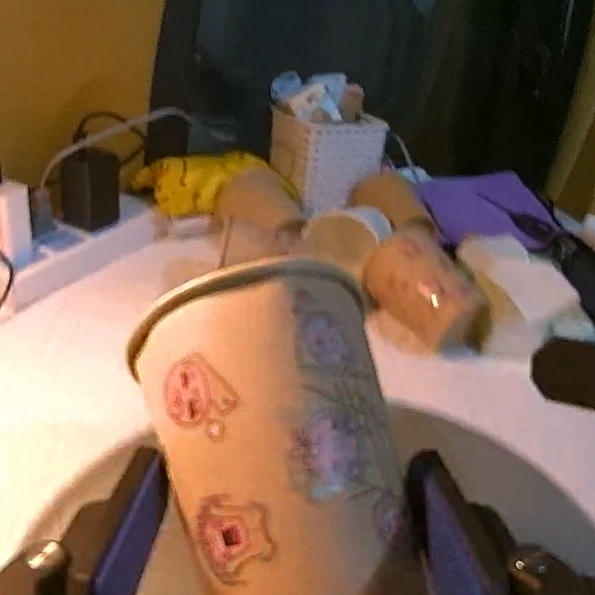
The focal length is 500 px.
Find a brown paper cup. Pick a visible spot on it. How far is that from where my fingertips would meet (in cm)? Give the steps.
Where the fingertips would meet: pixel (282, 468), depth ≈ 13.1 cm
Brown paper cup: pixel (253, 362), depth ≈ 10.3 cm
Ahead = object depth - fingertip depth = 10.3 - 13.1 = -2.8 cm
Right of the fingertips ≈ -0.6 cm
Down from the fingertips ≈ -3.0 cm
Total distance = √(ahead² + right² + down²) = √((-2.8)² + (-0.6)² + (-3.0)²) = 4.1 cm
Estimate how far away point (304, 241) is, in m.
0.365
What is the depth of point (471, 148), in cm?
105.4
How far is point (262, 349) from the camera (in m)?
0.104
